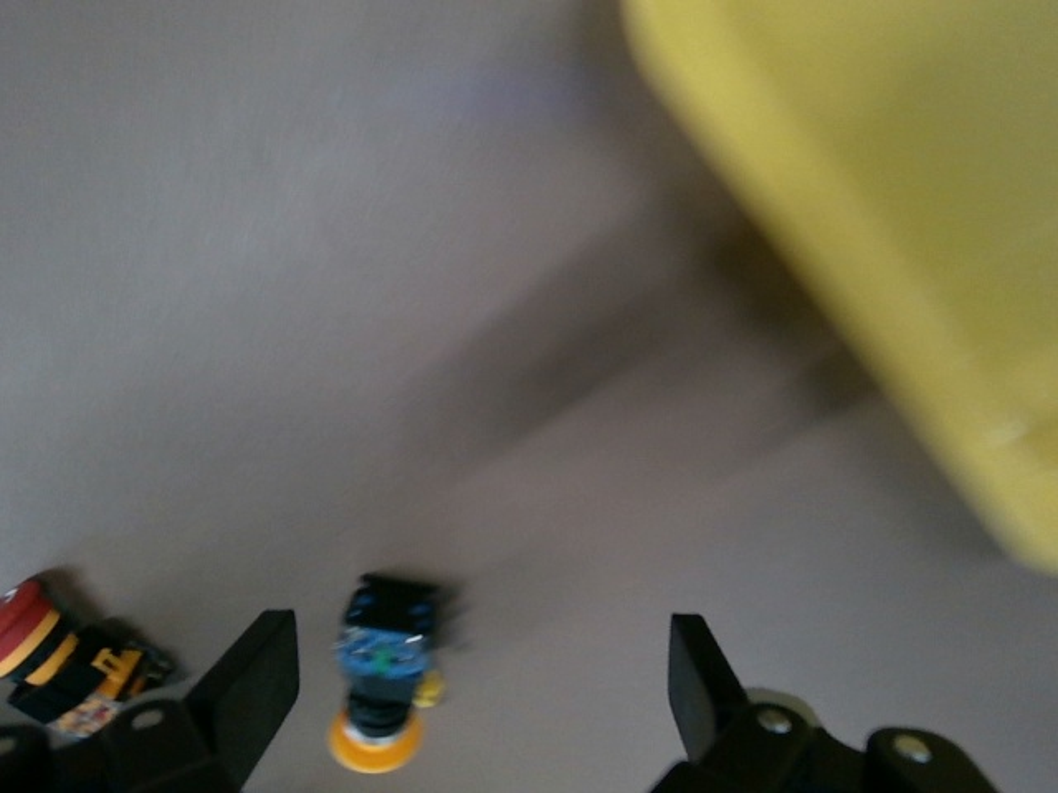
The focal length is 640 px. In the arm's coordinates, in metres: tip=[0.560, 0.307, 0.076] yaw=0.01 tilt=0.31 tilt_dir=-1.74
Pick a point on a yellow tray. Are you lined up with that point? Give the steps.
Yellow tray: at (876, 250)
Going straight down, the gripper lands at: (514, 467)
Error right in the image ≈ 0.115 m
Error up in the image ≈ 0.082 m
Image right, in the arm's axes = (cos(yaw), sin(yaw)) = (cos(0.01), sin(0.01)) = (1.000, 0.010)
Image up, in the arm's axes = (-sin(yaw), cos(yaw)) = (-0.010, 1.000)
Move = error right × image right + error up × image up = 0.115 × (1.000, 0.010) + 0.082 × (-0.010, 1.000) = (0.114, 0.083) m
New position = tip + move = (0.560, 0.307) + (0.114, 0.083) = (0.674, 0.390) m
Length of the move = √(0.114² + 0.083²) = 0.141 m
Lined up (within 0.02 m)? 0.141 ≥ 0.02, so no
